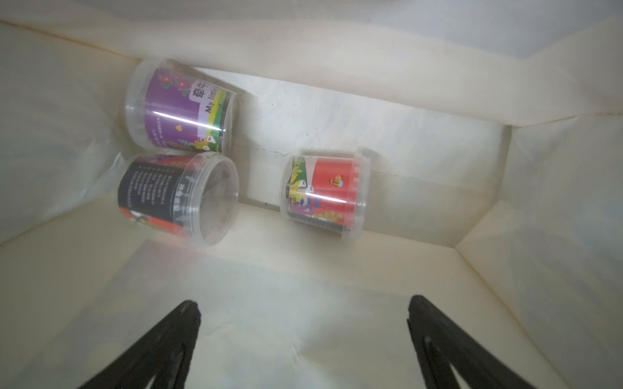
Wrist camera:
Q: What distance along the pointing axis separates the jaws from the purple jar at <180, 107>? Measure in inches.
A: About 4.8 in
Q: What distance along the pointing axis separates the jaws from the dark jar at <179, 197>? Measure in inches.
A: About 2.9 in
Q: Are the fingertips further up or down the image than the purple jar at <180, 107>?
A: Down
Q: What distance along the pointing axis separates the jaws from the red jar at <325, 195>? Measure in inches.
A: About 3.9 in
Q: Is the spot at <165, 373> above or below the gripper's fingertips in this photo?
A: Below
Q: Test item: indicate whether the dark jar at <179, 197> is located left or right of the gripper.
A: Left
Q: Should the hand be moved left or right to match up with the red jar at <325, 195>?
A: Right
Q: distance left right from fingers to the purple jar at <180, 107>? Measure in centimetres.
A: Left: 10.2 cm
